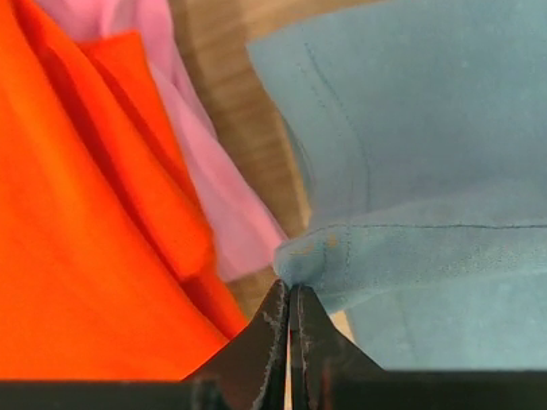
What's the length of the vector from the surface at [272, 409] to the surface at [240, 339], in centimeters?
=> 2.5 centimeters.
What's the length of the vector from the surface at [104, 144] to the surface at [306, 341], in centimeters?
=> 10.8 centimeters.
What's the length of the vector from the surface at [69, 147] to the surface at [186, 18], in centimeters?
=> 10.3 centimeters.
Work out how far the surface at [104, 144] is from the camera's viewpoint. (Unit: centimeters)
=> 17.6 centimeters.
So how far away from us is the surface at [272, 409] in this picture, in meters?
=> 0.079 meters.
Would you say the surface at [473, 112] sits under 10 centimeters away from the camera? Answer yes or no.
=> No.
